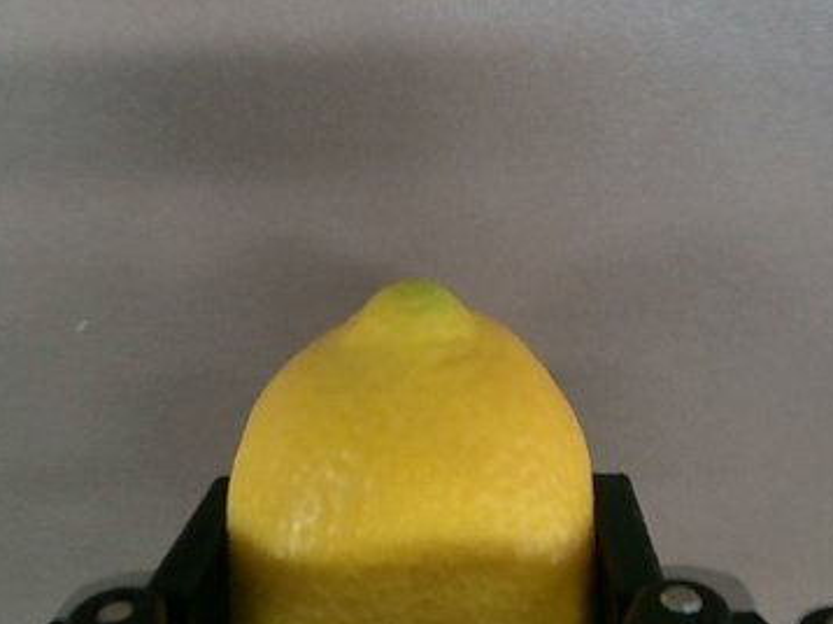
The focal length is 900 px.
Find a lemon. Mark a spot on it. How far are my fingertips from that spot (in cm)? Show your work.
Where the fingertips would meet: at (421, 515), depth ≈ 16.4 cm
Lemon: at (410, 504), depth ≈ 12.2 cm
Ahead = object depth − fingertip depth = 12.2 − 16.4 = -4.2 cm
Right of the fingertips ≈ 0.1 cm
Down from the fingertips ≈ -1.7 cm
Distance = √(ahead² + right² + down²) = √((-4.2)² + 0.1² + (-1.7)²) = 4.5 cm
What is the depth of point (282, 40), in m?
0.202
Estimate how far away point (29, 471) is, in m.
0.223
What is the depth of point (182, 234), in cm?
21.1
